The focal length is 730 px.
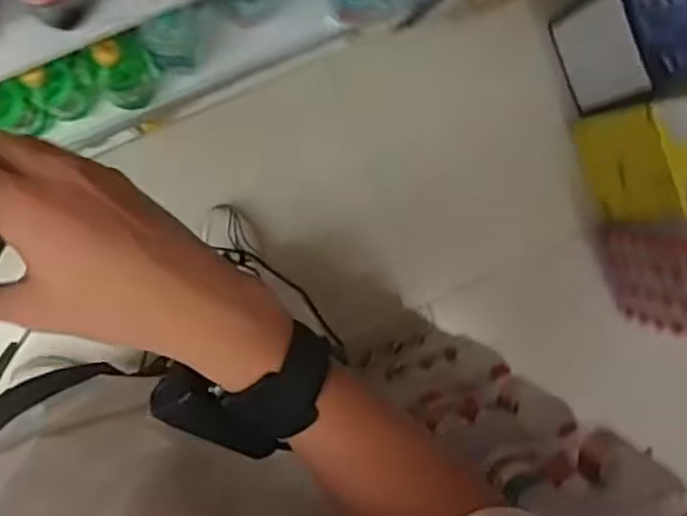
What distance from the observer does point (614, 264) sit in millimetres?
1576

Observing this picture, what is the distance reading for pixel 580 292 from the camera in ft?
5.414

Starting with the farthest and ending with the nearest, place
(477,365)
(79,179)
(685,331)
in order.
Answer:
(685,331) > (477,365) > (79,179)

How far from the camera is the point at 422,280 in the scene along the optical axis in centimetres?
175.2

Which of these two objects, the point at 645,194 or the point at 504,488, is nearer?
the point at 504,488

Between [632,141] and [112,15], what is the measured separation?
1.037 meters

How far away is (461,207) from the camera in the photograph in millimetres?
1664

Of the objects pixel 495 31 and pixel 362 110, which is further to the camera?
pixel 362 110

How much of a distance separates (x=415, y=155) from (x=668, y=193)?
1.762 feet

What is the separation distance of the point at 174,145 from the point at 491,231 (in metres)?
0.734

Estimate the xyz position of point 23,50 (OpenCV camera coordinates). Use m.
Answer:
(-0.328, -0.213, 0.742)

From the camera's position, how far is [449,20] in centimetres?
148.2

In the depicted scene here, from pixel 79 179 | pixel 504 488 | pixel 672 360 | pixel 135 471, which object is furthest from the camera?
pixel 672 360

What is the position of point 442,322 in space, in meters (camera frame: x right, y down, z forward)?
(0.237, 0.153, 1.761)

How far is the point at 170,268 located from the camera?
0.338m

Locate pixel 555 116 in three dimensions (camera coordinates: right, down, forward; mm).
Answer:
(443, -295, 1533)

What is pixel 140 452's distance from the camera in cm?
42.0

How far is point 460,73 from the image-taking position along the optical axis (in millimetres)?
1537

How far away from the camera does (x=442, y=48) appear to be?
152.1cm

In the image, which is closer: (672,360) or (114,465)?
(114,465)

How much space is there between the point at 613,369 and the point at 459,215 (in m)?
0.515

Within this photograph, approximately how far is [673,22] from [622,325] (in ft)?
2.150

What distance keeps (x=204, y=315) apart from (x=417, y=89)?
1319mm
